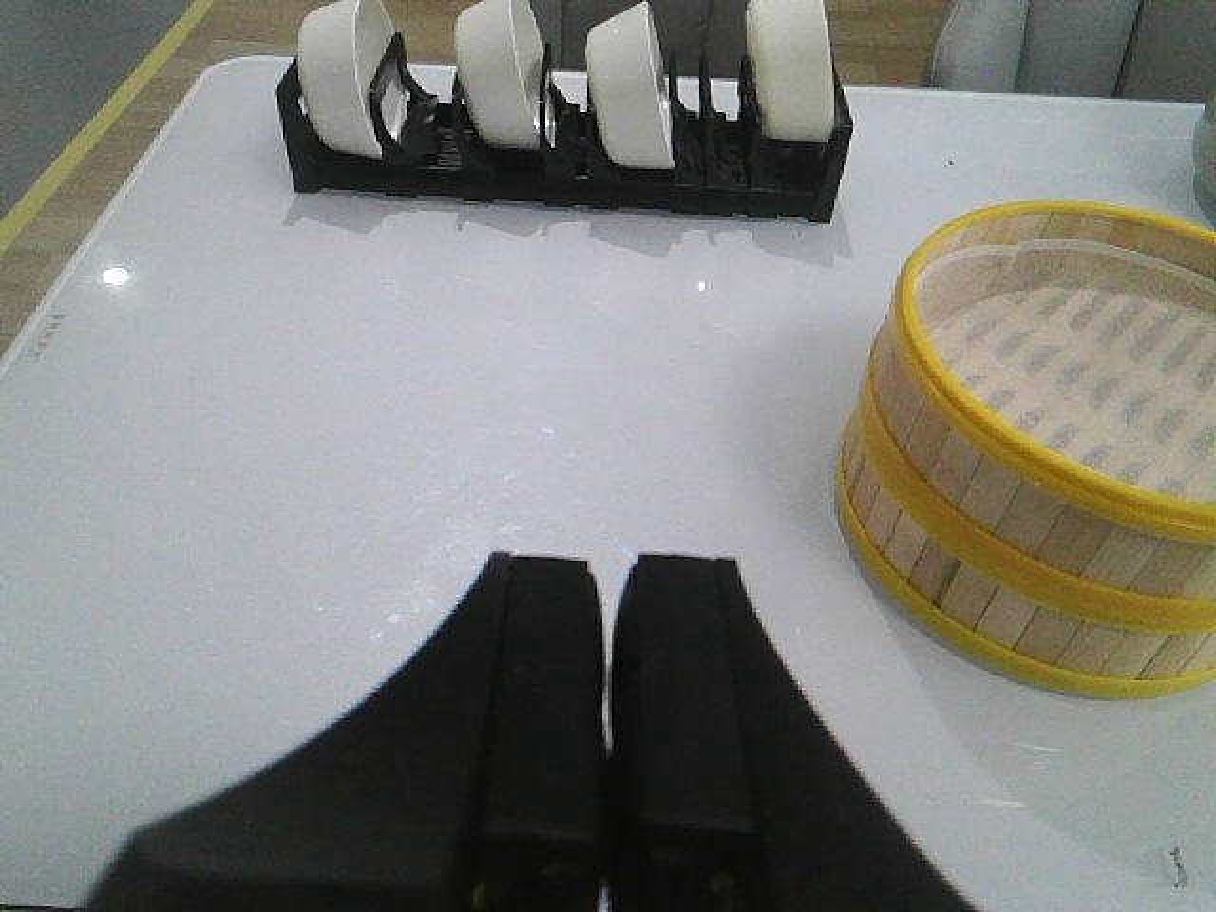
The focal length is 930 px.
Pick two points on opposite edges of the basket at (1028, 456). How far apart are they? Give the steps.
True size ~ 24.1 cm
Opposite edges: (1026, 204), (1026, 679)
Size in pixels = 679 - 204 = 475 px
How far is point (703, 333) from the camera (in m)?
0.604
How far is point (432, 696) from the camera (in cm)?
8.5
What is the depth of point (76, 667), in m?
0.416
